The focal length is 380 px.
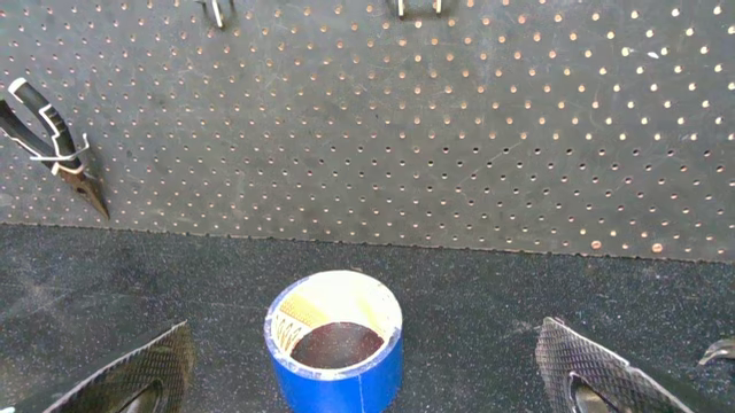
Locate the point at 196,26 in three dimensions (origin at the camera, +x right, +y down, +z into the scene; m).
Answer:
(-0.147, -0.160, 0.326)

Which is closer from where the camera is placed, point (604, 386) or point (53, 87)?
point (604, 386)

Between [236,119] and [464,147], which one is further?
[236,119]

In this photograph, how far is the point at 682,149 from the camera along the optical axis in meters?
0.296

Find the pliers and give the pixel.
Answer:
[52, 145]

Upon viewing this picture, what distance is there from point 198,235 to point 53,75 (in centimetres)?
21.1

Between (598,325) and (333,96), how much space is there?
28.3cm

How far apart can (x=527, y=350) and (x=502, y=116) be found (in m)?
0.184

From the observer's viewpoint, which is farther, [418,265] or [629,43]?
[418,265]

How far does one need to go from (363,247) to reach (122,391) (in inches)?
12.78

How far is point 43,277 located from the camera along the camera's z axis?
1.246 feet

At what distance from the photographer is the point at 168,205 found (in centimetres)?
42.0

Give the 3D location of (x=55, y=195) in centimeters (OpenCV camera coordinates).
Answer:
(-36.7, -1.7, 44.1)

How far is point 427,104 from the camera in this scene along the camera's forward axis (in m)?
0.318

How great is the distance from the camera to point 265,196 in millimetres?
391

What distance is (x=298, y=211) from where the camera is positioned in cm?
39.3

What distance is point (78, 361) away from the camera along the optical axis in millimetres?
286

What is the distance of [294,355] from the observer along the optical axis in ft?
0.922
